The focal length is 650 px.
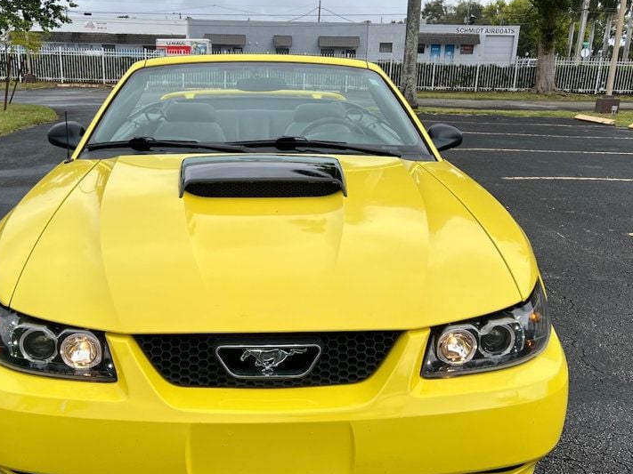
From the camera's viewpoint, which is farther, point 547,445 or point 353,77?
point 353,77

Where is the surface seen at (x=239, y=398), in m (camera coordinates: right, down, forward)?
(-0.20, 0.42, 1.64)

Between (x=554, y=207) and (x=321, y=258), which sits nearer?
(x=321, y=258)

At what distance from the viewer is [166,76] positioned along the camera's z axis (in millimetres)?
3535

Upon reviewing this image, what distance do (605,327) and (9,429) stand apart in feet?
11.3

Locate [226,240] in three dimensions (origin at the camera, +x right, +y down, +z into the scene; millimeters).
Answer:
(-266, 11, 1894)

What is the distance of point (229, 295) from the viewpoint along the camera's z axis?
1694 mm

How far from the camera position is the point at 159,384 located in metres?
1.64

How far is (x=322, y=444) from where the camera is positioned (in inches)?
63.9

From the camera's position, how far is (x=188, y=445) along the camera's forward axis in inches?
62.3

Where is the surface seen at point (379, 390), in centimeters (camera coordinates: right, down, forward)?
(16, 40, 168)

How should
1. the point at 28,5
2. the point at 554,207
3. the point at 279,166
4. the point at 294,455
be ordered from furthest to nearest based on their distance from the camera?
the point at 28,5 → the point at 554,207 → the point at 279,166 → the point at 294,455

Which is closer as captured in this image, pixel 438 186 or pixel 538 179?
pixel 438 186

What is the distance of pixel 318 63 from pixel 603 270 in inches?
112

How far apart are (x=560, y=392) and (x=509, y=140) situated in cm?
1229

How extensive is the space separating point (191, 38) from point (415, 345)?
186ft

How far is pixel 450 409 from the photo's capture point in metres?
1.68

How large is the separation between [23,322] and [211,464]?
651mm

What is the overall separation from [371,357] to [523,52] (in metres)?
86.5

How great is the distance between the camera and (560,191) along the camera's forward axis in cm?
806

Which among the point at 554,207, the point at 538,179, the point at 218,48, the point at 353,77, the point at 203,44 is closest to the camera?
the point at 353,77

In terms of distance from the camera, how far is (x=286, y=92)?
3.54m

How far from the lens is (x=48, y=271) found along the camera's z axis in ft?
5.91
